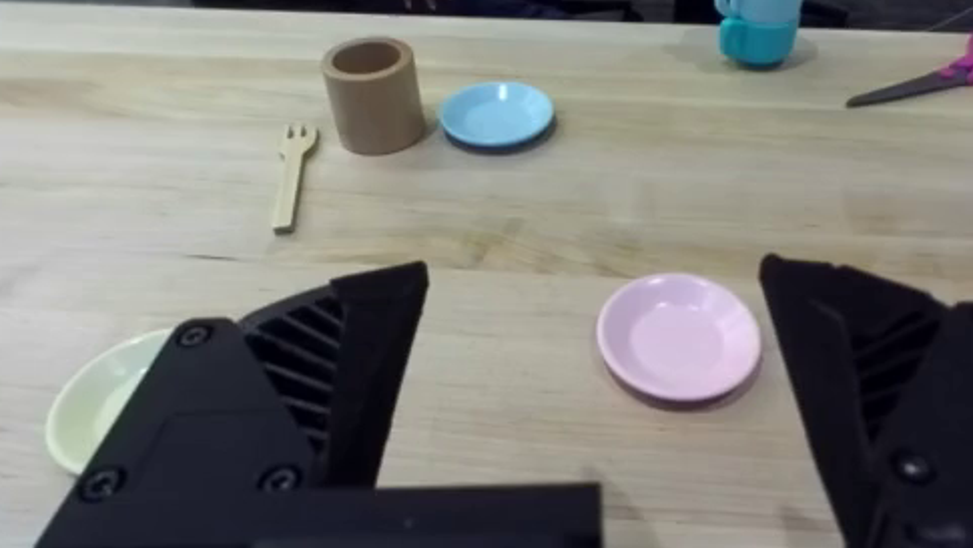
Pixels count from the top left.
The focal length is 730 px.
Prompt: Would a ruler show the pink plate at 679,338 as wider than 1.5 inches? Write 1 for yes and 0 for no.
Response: 1

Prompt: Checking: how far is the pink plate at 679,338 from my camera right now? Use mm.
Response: 363 millimeters

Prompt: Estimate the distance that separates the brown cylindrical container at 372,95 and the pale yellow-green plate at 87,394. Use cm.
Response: 22.2 centimeters

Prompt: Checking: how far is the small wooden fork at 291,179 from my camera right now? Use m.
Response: 0.467 meters

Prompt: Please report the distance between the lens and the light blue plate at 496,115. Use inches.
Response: 20.4 inches

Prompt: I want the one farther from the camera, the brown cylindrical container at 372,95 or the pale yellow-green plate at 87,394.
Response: the brown cylindrical container

